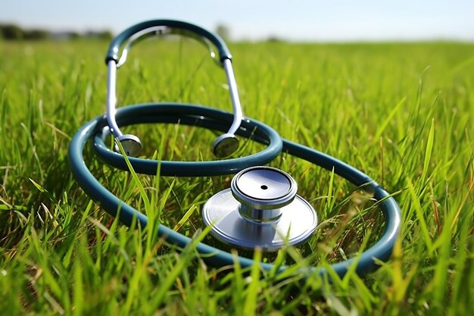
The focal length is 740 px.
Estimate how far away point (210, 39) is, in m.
0.424
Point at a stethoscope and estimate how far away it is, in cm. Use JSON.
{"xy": [253, 181], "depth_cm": 31.0}
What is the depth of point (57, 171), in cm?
37.9
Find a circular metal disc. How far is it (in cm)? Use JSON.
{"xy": [254, 231], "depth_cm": 30.6}
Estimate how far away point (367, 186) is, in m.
0.349
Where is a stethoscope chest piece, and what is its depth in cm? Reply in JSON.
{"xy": [260, 211], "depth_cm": 30.4}
